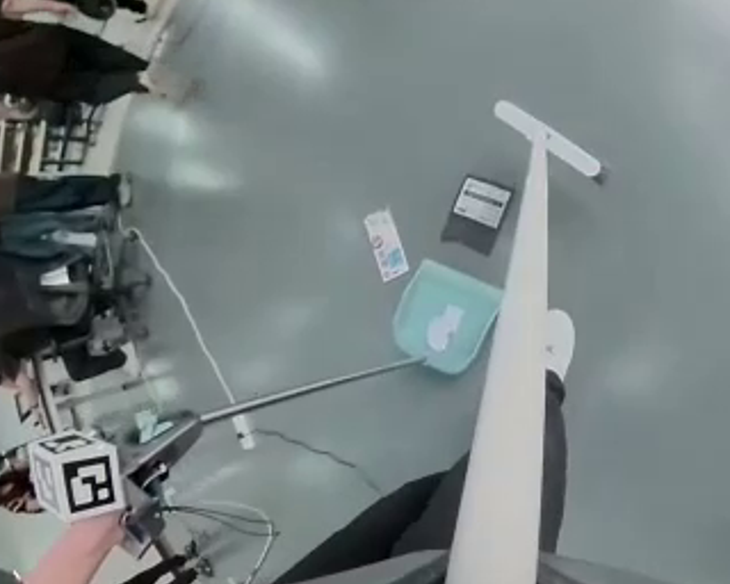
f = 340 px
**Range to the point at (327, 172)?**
1215 millimeters.

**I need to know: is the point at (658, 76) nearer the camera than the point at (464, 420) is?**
Yes.

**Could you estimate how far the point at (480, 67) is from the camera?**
868 millimeters.

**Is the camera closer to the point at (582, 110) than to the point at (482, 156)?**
Yes.

